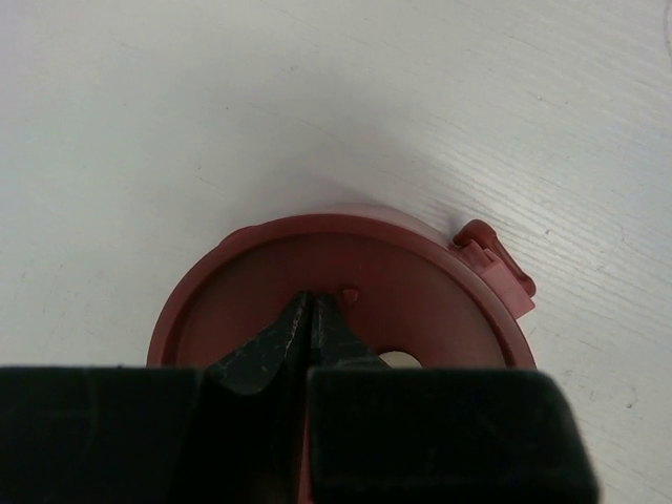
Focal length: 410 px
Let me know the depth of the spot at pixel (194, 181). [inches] approx. 8.5 in
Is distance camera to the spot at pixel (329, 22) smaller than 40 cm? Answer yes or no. yes
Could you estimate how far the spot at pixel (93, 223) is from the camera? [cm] approx. 23.1 cm
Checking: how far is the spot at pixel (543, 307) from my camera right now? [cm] approx. 19.6 cm
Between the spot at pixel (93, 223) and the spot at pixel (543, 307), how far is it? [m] approx. 0.242 m
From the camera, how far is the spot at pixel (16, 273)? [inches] approx. 9.7 in
